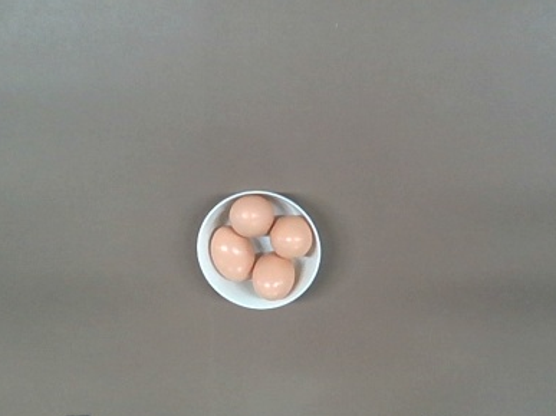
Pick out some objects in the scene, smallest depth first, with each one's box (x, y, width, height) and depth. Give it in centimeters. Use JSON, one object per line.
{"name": "brown egg", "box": [230, 194, 44, 43], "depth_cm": 51.8}
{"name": "brown egg", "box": [270, 217, 43, 41], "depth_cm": 52.3}
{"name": "brown egg", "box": [253, 252, 43, 48], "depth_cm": 53.2}
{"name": "brown egg", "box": [210, 227, 46, 54], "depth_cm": 53.8}

